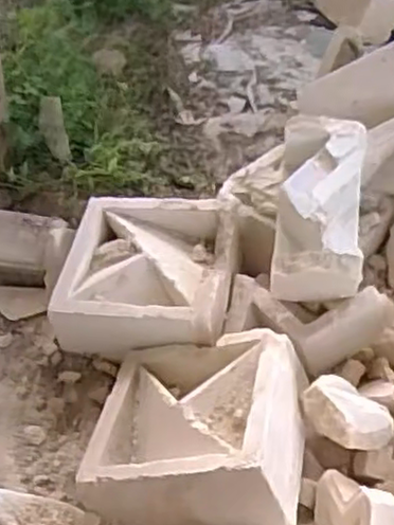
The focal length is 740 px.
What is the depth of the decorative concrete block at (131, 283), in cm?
93.4
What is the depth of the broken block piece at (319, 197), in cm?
88.6
